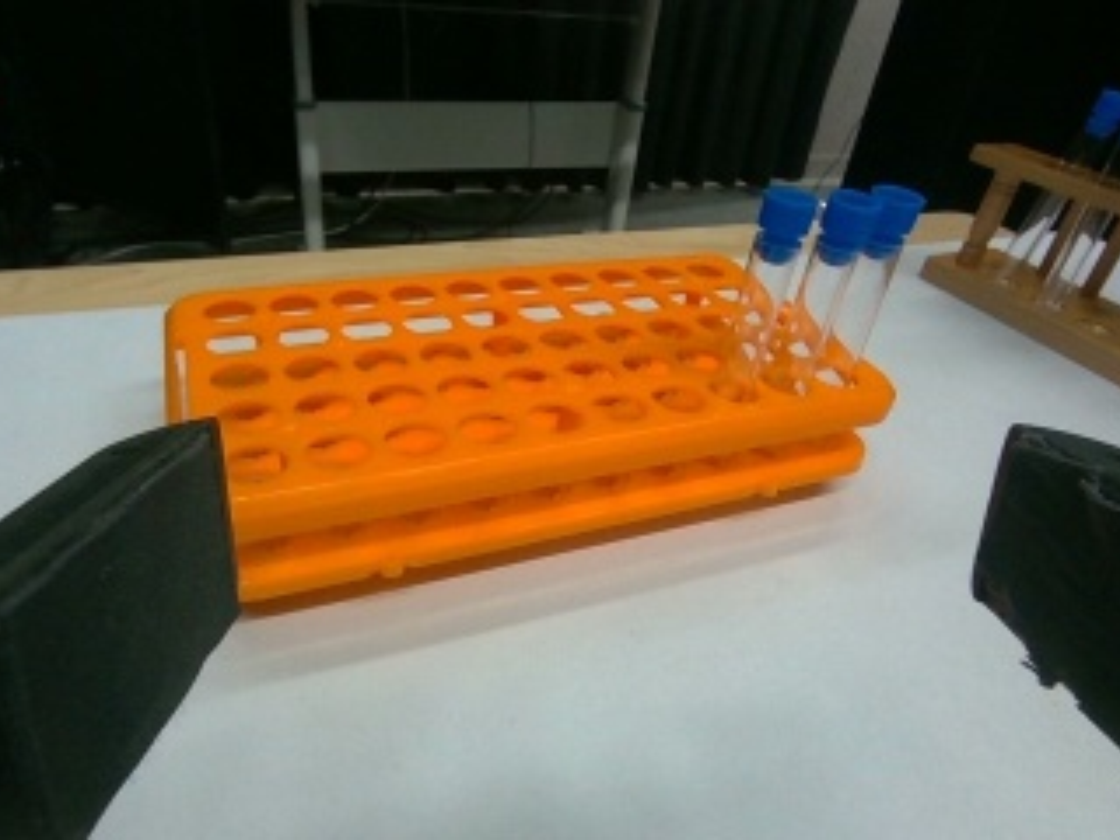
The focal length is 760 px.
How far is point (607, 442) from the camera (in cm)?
23.4
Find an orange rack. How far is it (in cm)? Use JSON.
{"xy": [467, 411], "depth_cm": 23.8}
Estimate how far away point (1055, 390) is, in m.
0.386
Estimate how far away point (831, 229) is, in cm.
23.2
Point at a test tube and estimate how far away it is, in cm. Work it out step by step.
Pixel: (855, 320)
Endpoints: (830, 364), (903, 186)
Size in pixels = sqrt((903 - 830)^2 + (364 - 186)^2) = 192 px
True size ≈ 6.3 cm
Distance from the camera = focal length * true size / size in pixels = 760 * 6.3 / 192 = 24.9 cm
